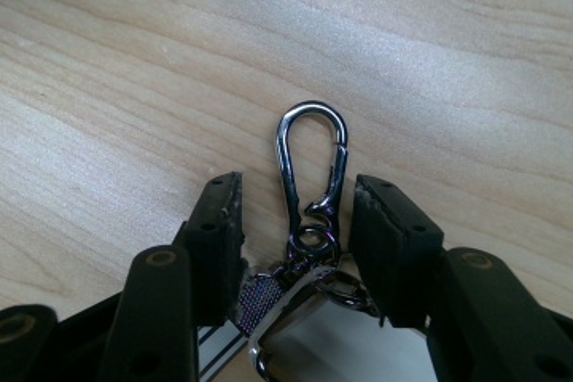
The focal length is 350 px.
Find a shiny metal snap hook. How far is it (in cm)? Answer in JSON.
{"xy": [320, 210], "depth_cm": 10.8}
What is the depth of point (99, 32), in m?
0.099
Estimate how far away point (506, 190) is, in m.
0.109
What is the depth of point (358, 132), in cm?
10.6
